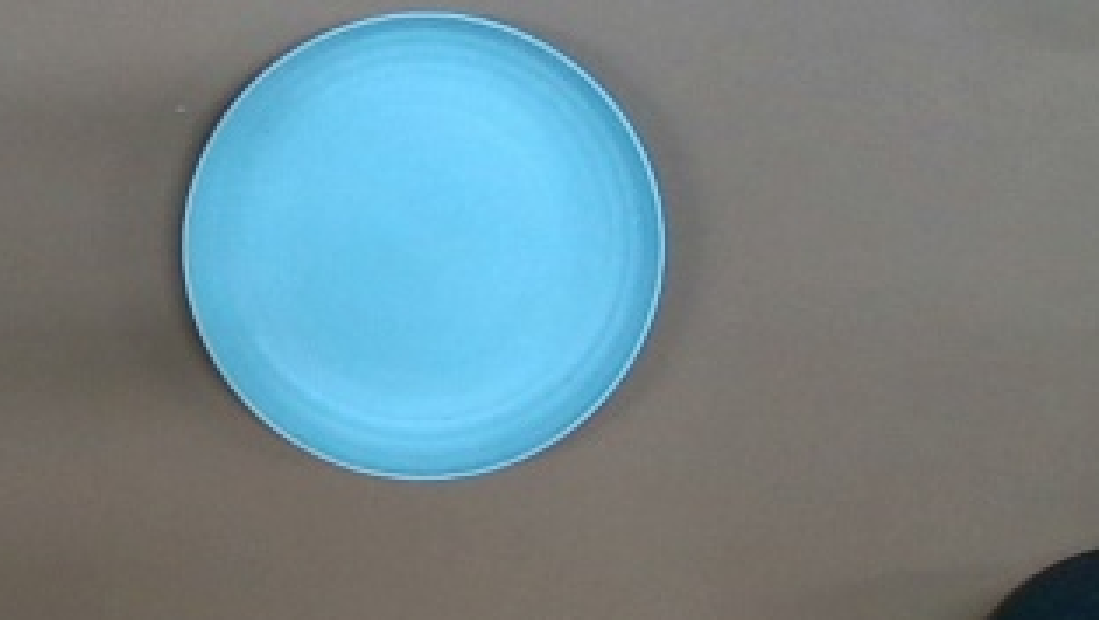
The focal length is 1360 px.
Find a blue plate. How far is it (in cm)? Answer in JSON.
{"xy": [428, 215], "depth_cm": 57.4}
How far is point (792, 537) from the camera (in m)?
0.60
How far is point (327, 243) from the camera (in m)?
0.58
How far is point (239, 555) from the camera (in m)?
0.61
